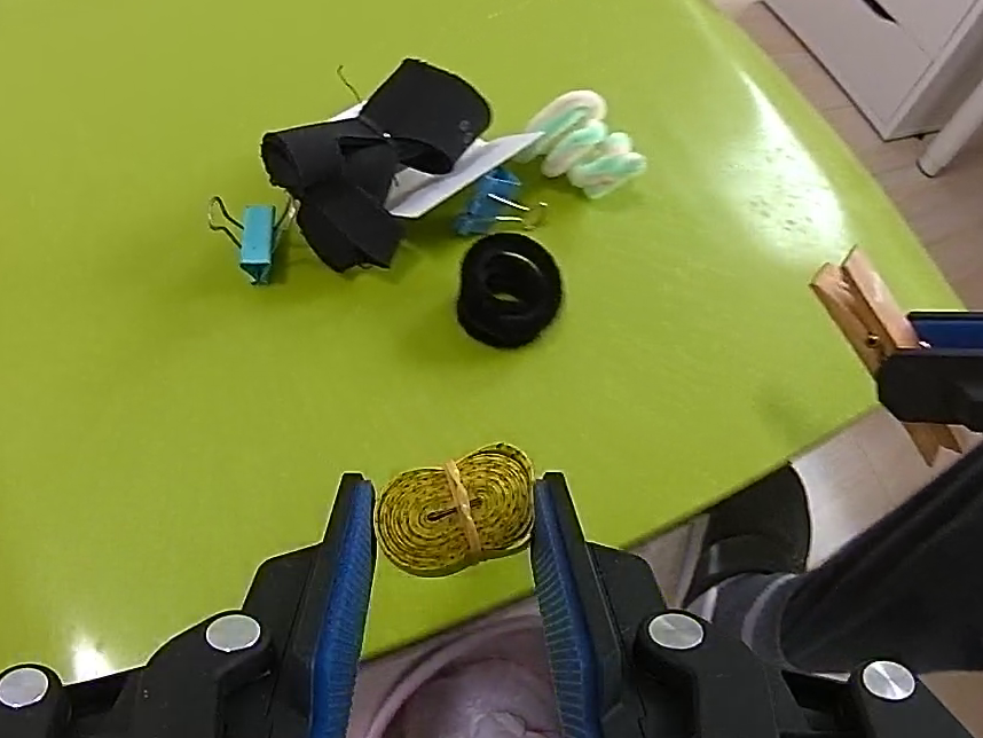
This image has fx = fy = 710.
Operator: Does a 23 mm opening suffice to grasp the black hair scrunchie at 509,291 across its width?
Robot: nope
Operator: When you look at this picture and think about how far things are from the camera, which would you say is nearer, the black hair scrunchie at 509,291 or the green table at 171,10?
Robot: the black hair scrunchie
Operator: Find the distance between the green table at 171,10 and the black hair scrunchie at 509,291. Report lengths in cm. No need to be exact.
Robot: 23 cm
